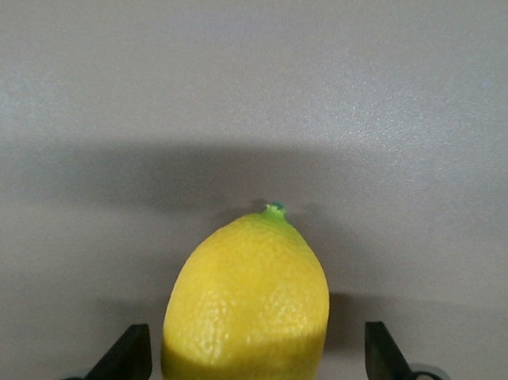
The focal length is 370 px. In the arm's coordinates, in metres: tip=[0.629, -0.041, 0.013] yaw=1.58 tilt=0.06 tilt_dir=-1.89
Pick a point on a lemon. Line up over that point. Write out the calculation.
Lemon: at (247, 314)
Going straight down, the gripper lands at: (258, 328)
Gap right in the picture: about 0.001 m
Gap up in the picture: about 0.022 m
Picture right, in the arm's axes = (cos(yaw), sin(yaw)) = (cos(1.58), sin(1.58)) = (-0.009, 1.000)
Picture up, in the arm's axes = (-sin(yaw), cos(yaw)) = (-1.000, -0.009)
Move = gap right * picture right + gap up * picture up = 0.001 * (-0.009, 1.000) + 0.022 * (-1.000, -0.009) = (-0.022, 0.001) m
Goal = tip + move = (0.629, -0.041) + (-0.022, 0.001) = (0.607, -0.040) m
Length of the move = sqrt((-0.022)^2 + 0.001^2) = 0.022 m
Lined up before the move (within 0.02 m)? 0.022 >= 0.02, so no
